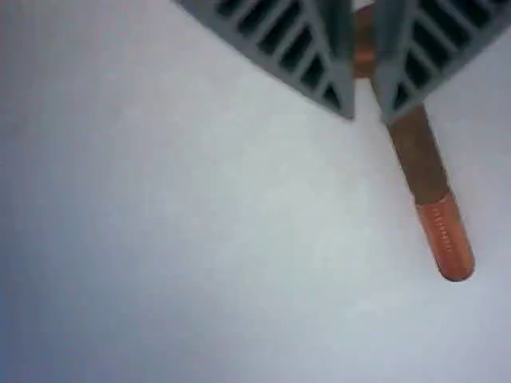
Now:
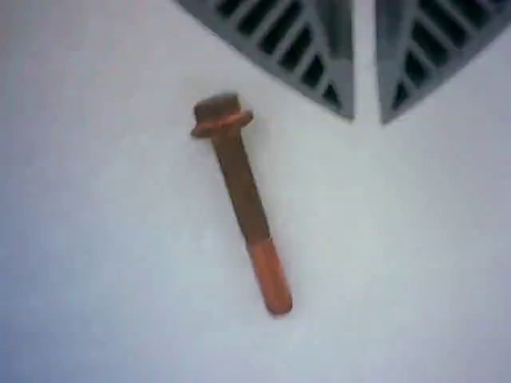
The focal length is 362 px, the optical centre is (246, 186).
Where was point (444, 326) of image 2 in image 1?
out of view
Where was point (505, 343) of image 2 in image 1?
out of view
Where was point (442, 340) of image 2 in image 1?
out of view
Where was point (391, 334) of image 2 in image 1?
out of view
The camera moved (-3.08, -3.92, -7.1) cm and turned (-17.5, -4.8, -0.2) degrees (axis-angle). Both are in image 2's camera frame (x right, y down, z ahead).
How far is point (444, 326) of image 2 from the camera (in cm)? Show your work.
In image 1: out of view, so can't triangulate
Depth ~ 22.5 cm
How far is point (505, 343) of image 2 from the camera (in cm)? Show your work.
In image 1: out of view, so can't triangulate
Depth ~ 21.9 cm
